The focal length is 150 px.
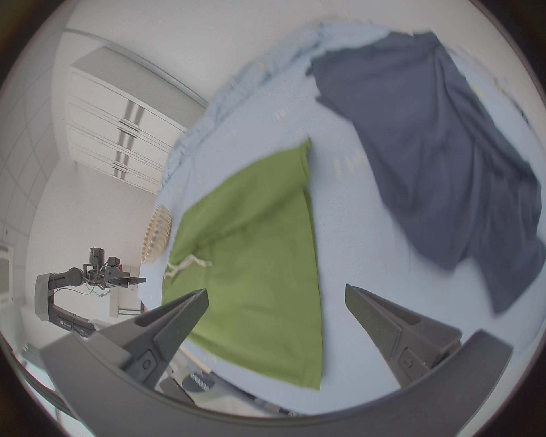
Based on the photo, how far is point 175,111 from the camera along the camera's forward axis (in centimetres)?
107.4

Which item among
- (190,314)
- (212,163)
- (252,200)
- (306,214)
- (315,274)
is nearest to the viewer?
(190,314)

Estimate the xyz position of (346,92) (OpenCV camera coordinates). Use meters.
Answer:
(0.144, -0.241, 0.206)

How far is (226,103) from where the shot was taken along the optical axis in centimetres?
56.3

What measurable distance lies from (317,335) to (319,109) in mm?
381

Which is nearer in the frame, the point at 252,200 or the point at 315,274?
the point at 315,274

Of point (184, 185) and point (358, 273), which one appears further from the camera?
point (184, 185)

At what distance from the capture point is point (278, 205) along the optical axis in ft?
0.754

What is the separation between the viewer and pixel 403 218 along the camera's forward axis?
0.410ft

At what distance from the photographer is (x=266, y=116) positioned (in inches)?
14.24

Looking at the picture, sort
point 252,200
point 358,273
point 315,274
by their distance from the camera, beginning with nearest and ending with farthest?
point 358,273
point 315,274
point 252,200

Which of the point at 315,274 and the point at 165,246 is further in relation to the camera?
the point at 165,246

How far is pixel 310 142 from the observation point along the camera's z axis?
0.238 metres

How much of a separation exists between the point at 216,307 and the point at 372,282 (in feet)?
0.843

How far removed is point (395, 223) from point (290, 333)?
184 mm

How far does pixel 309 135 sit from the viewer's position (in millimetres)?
248

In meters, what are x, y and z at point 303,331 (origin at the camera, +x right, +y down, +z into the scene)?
(0.040, 0.138, 0.150)

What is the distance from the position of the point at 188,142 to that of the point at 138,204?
205.3 cm

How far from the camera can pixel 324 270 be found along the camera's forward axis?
171 mm

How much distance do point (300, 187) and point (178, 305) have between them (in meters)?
0.191

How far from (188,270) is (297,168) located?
0.348 metres

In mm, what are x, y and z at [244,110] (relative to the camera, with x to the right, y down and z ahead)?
(-103, -414, 481)

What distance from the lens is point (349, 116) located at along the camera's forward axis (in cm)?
19.1
